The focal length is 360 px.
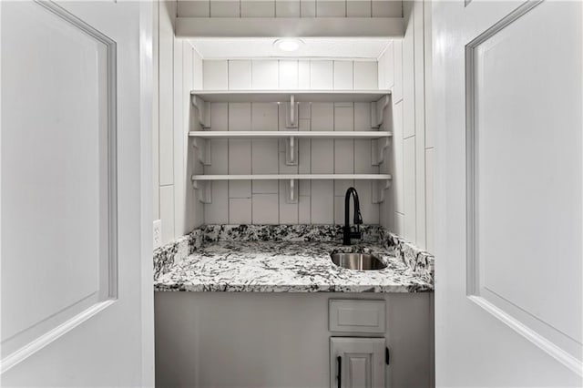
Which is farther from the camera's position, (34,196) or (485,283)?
(485,283)

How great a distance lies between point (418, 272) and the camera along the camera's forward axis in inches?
53.9

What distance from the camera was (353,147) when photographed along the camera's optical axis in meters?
2.08

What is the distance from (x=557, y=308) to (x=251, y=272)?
1.10m

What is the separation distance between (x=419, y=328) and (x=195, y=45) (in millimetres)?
1660

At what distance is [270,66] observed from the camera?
205 cm

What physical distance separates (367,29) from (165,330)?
5.18ft

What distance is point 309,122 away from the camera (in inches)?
81.4

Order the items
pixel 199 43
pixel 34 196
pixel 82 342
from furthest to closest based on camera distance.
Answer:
1. pixel 199 43
2. pixel 82 342
3. pixel 34 196

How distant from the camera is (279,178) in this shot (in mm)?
1858

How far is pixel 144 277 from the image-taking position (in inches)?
28.4

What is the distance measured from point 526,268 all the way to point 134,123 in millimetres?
676

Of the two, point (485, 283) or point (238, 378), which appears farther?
point (238, 378)

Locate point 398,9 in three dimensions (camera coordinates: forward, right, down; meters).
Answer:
(1.73, 0.52, -0.89)

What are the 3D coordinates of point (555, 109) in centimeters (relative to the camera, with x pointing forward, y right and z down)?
(43, 31, -10)

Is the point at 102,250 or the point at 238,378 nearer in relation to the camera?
the point at 102,250

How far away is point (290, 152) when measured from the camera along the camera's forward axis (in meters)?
2.01

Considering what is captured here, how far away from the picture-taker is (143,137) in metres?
0.70

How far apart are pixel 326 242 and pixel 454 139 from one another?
142cm

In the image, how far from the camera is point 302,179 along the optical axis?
2.08 meters

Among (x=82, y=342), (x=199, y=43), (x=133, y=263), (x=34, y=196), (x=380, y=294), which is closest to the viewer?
(x=34, y=196)

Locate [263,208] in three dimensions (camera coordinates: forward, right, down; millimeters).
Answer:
(2086, -162, 82)

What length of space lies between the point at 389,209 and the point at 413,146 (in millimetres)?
470
